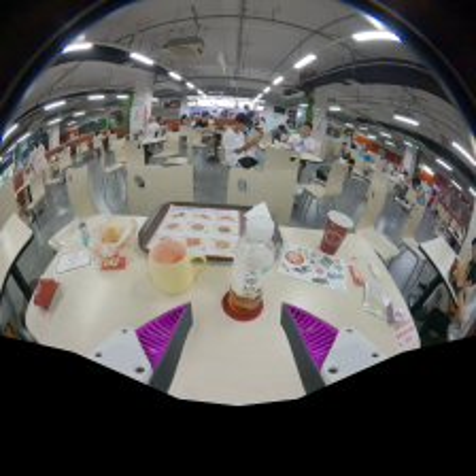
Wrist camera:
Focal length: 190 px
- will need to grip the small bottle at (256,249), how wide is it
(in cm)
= 5.7
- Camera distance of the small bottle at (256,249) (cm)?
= 27.9
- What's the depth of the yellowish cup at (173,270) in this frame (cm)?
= 34.7
